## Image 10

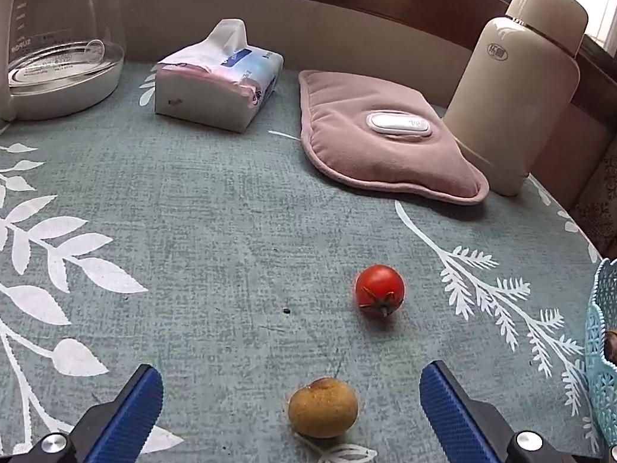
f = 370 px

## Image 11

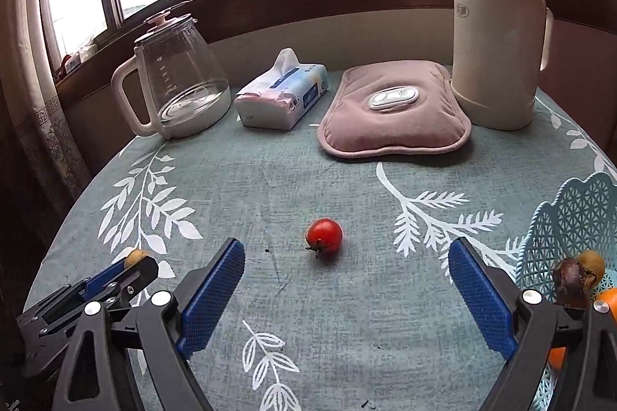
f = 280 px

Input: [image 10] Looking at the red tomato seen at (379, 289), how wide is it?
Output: 2.8 cm
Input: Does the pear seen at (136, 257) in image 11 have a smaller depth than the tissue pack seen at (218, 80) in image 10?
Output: yes
